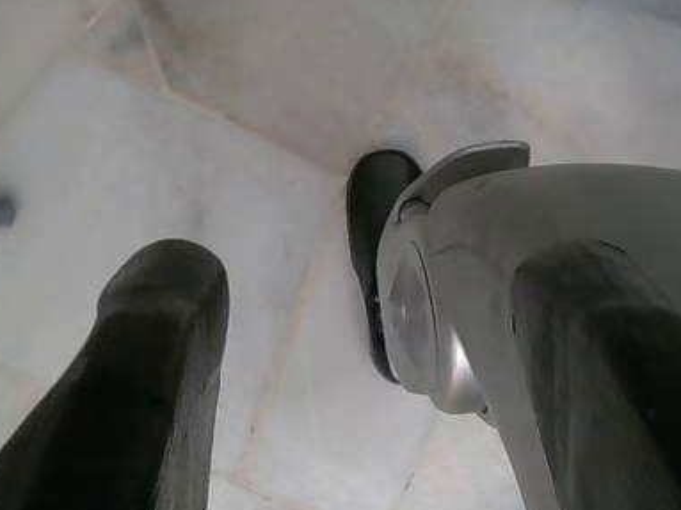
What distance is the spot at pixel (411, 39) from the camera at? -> about 22.9 inches
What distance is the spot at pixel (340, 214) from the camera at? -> about 23.7 inches
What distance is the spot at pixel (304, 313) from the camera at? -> about 24.1 inches
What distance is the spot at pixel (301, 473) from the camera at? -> about 25.0 inches
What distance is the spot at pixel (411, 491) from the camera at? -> about 25.0 inches
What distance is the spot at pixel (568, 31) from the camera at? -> about 22.8 inches
